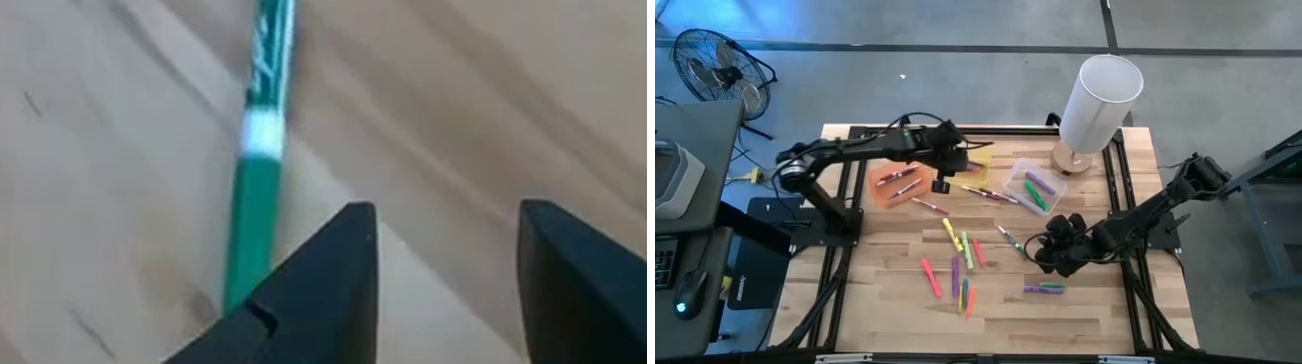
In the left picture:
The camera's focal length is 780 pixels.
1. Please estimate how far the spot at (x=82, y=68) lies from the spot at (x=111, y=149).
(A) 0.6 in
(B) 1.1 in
(B)
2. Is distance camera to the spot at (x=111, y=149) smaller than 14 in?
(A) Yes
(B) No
(A)
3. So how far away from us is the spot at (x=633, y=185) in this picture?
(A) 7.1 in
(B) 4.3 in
(A)
